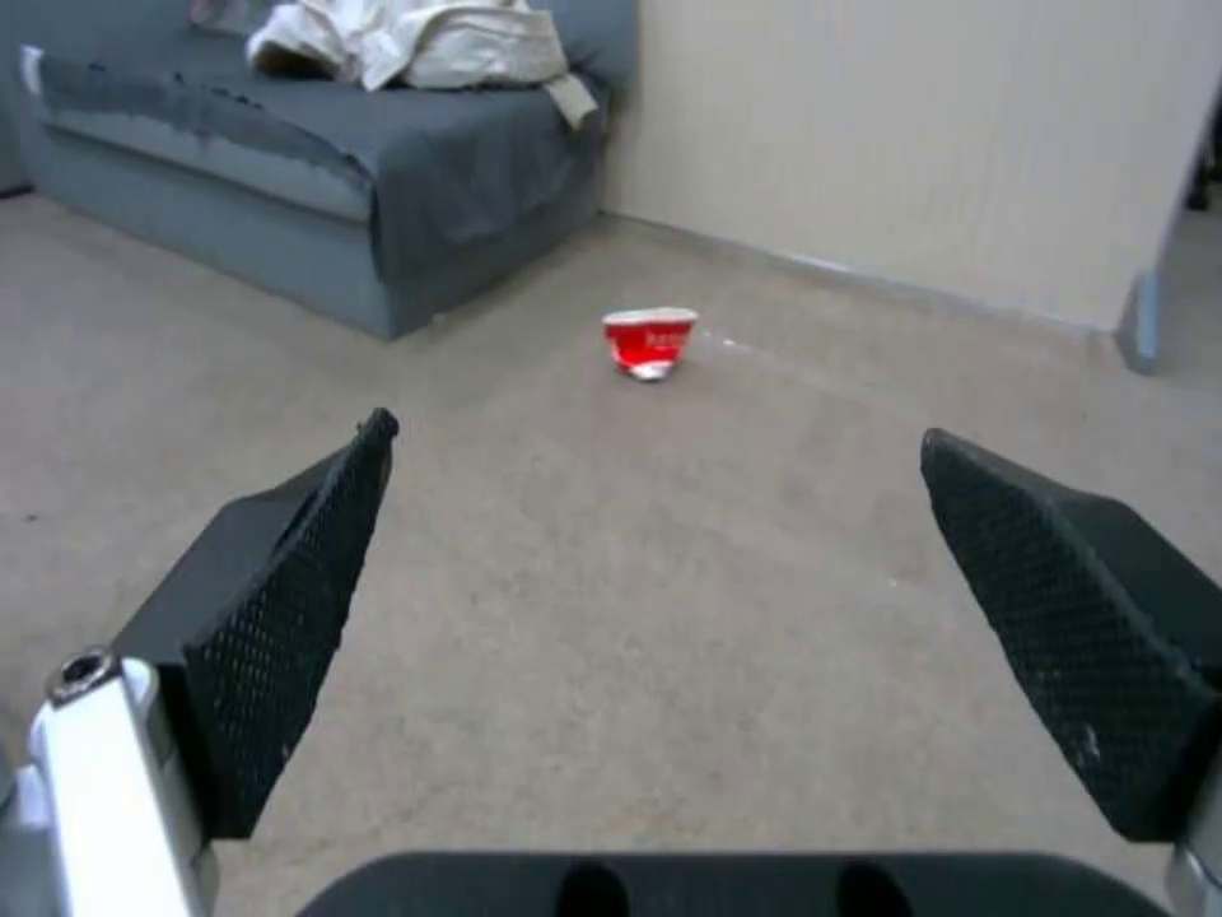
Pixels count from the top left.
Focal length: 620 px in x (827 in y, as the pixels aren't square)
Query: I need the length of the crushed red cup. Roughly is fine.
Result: ~13 cm.
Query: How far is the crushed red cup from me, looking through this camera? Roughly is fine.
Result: ~104 cm.
